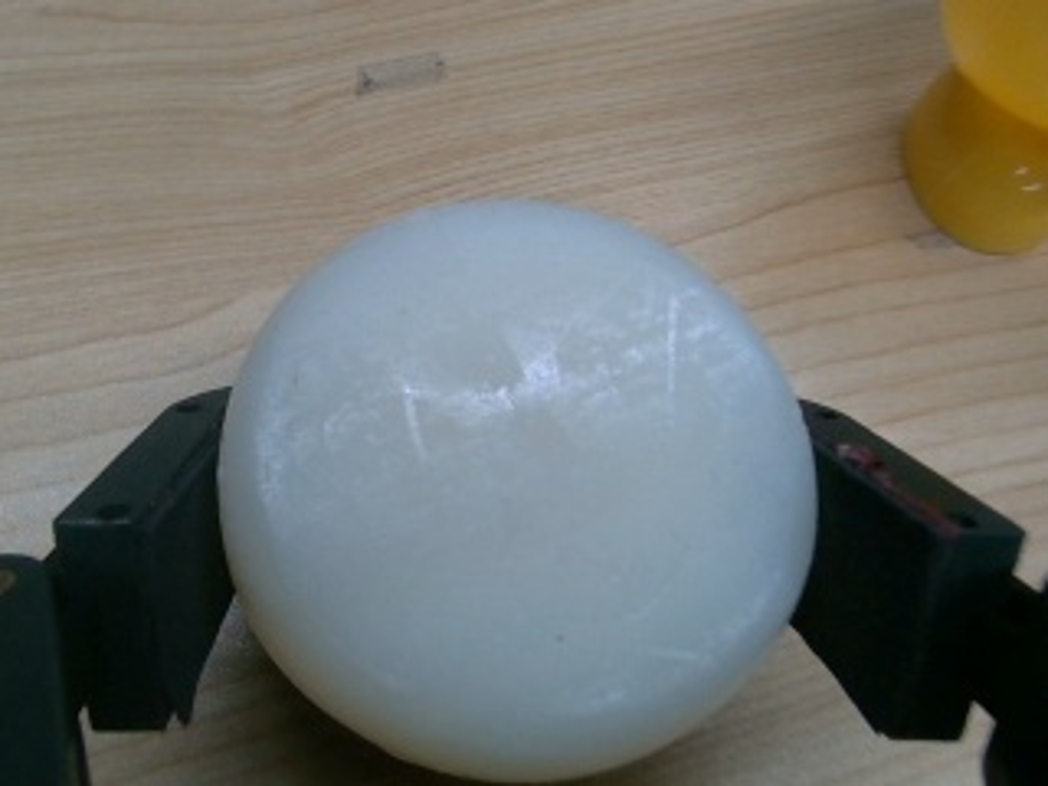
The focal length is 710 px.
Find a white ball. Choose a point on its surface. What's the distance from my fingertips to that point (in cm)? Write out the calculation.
Where the fingertips would meet: at (486, 440), depth ~ 11.4 cm
White ball: at (519, 483), depth ~ 7.0 cm
Ahead = object depth - fingertip depth = 7.0 - 11.4 = -4.4 cm
Right of the fingertips ~ 0.0 cm
Down from the fingertips ~ 0.1 cm
Distance = sqrt(ahead**2 + right**2 + down**2) = sqrt((-4.4)**2 + 0.0**2 + 0.1**2) = 4.4 cm
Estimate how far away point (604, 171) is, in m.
0.155
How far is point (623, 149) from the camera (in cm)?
15.8
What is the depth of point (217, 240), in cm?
14.2
